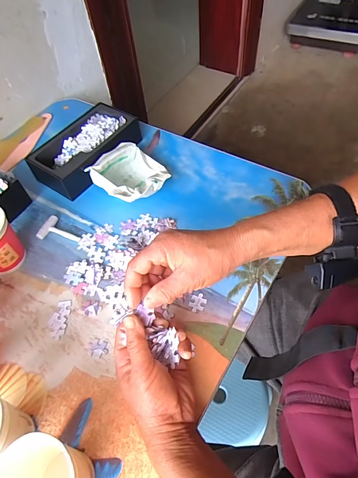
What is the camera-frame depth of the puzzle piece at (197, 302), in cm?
41.8
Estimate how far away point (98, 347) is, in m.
0.389
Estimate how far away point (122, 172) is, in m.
0.488
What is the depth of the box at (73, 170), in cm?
56.5
